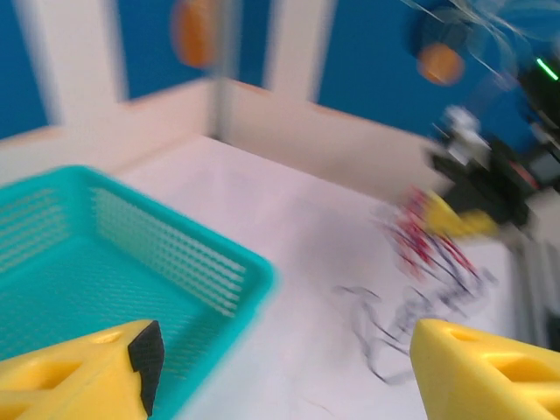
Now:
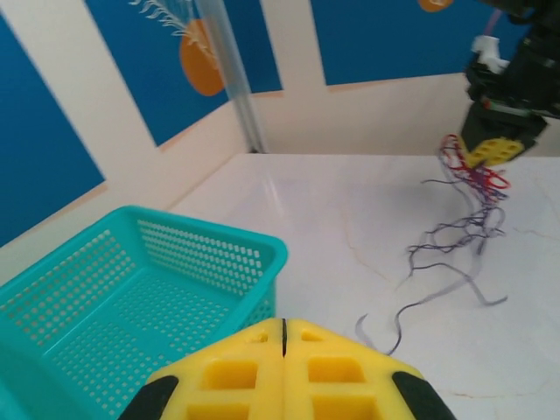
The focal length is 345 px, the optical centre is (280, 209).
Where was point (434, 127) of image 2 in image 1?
[394, 178]
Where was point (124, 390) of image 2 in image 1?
hidden
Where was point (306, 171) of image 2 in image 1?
[271, 180]
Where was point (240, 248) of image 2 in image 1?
[221, 258]
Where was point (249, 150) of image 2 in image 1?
[211, 135]
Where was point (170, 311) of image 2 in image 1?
[114, 298]
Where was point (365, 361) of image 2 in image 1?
on the gripper
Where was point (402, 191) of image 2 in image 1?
[360, 230]
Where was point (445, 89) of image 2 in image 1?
[416, 150]
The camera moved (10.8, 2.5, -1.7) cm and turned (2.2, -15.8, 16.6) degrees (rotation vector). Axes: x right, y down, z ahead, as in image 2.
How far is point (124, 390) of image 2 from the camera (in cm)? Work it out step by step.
In image 1: hidden, so can't triangulate
Estimated depth ≈ 38.5 cm
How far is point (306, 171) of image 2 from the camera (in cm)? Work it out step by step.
In image 1: (271, 180)
Lens distortion: small
Corrected for the turn = (271, 180) rotated by (-2.2, 15.8, -16.6) degrees = (360, 182)
Shift in x = 360 − 306 = 54 px
Pixels from centre = 360 − 280 = 80 px
Depth = (focal length × move right − pixels from centre × move ahead) ÷ shift = (345 × 10.8 − 80 × (-1.7)) ÷ 54 = (3726 − (-136)) ÷ 54 = 3862 ÷ 54 = 71.5 cm
